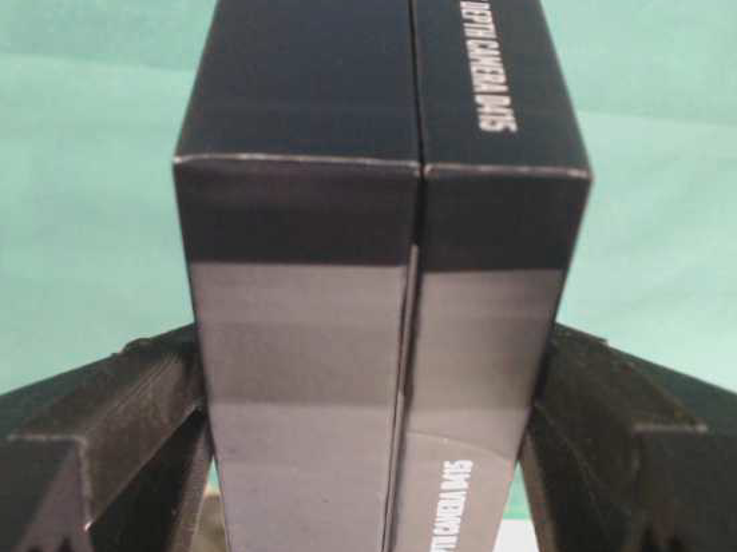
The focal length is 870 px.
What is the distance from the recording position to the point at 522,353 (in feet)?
0.405

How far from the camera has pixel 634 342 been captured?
0.469 metres

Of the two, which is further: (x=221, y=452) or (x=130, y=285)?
(x=130, y=285)

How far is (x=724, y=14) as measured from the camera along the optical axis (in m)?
0.413

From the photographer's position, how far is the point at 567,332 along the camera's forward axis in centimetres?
13.5

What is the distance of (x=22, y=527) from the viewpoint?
0.258 feet

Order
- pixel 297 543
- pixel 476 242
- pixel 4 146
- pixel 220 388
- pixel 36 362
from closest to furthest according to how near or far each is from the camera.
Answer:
pixel 476 242, pixel 220 388, pixel 297 543, pixel 4 146, pixel 36 362

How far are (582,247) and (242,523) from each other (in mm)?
336

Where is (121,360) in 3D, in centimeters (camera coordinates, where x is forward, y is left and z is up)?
(12.1, 3.5, -1.2)

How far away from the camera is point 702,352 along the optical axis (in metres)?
0.469

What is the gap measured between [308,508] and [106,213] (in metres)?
0.337

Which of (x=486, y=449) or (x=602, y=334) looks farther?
(x=602, y=334)

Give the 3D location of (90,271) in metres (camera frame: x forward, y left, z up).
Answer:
(0.463, 0.148, 0.002)

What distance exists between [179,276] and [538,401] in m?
0.356

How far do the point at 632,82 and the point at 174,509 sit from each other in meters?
0.361

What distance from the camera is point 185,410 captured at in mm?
128

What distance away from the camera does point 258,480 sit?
143 millimetres

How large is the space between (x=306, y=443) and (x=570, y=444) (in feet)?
0.140

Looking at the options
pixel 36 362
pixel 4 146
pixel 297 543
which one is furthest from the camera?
pixel 36 362

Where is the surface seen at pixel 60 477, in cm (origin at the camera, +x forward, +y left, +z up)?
(8.6, 3.1, -2.0)

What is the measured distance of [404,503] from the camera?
146 mm

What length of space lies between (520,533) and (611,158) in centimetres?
22.3
